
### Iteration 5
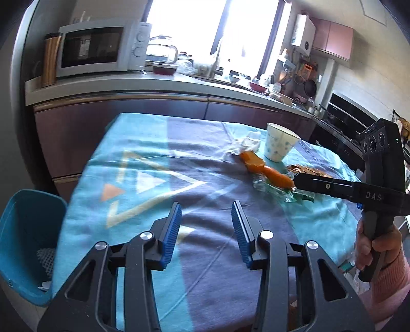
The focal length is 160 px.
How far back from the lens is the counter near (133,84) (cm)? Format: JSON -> {"estimate_cm": 44.4}

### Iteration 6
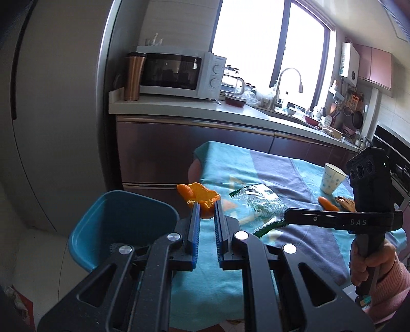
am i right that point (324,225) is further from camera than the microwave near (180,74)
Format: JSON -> {"estimate": false}

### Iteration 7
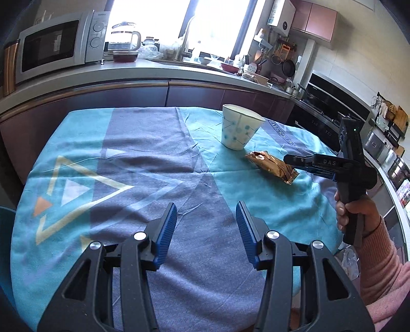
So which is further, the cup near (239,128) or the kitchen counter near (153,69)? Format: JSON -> {"estimate": "kitchen counter"}

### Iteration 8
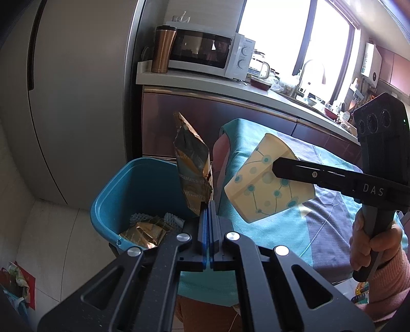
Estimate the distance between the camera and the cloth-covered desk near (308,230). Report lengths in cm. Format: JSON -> {"estimate_cm": 20.5}
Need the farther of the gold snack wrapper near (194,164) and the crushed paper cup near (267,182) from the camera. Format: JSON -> {"estimate": "crushed paper cup"}
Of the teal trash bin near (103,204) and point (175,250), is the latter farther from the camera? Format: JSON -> {"estimate": false}
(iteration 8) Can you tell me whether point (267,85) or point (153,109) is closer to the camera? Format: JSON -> {"estimate": "point (153,109)"}
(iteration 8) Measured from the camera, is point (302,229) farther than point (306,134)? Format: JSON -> {"estimate": false}
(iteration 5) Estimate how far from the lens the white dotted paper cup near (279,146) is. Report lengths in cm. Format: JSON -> {"estimate_cm": 33.8}
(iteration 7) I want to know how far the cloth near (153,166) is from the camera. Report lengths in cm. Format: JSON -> {"estimate_cm": 22.1}
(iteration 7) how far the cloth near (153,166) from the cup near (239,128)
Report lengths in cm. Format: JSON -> {"estimate_cm": 17.1}
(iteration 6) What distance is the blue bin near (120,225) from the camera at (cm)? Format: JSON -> {"estimate_cm": 33.3}
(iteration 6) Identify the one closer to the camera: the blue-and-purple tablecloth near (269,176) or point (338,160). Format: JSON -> {"estimate": "blue-and-purple tablecloth near (269,176)"}
